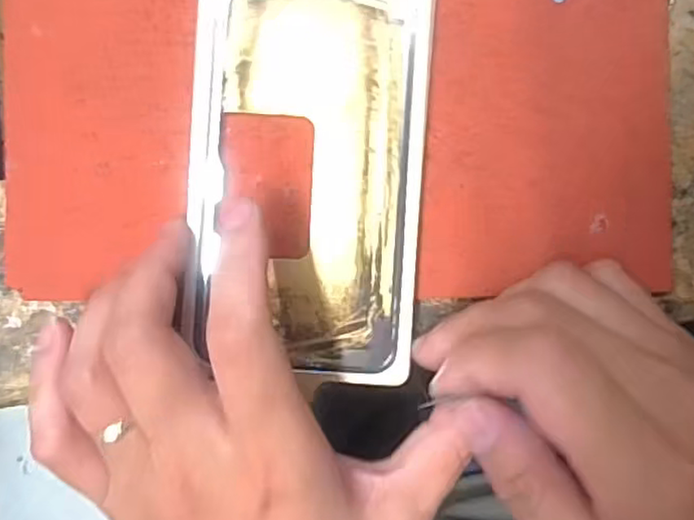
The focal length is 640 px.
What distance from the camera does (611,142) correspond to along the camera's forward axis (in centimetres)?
23.7

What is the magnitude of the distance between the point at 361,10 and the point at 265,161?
6.7cm

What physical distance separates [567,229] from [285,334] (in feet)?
0.37

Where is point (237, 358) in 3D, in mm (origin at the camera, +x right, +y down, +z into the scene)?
(-32, 28, 193)

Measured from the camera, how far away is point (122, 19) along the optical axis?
22.9 centimetres

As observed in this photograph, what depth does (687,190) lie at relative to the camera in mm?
245

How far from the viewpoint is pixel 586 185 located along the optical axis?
23.9 centimetres

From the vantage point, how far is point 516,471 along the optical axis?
19.8 centimetres

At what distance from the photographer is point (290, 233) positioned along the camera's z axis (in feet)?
0.78

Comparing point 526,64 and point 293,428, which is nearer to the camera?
point 293,428

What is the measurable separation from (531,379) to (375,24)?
0.448 ft

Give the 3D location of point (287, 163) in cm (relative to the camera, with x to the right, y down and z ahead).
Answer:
(-2.3, -3.7, 23.8)

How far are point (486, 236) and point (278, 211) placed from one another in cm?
7.9

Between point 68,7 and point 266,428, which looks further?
point 68,7

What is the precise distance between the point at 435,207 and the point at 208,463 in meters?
0.12

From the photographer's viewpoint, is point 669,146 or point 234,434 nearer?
point 234,434

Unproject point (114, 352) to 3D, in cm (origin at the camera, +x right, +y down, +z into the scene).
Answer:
(-7.3, 2.8, 20.5)

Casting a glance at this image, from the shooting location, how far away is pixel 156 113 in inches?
9.28

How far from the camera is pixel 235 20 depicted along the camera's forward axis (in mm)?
227

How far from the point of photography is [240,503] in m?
0.20

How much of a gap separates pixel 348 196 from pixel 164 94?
79 millimetres
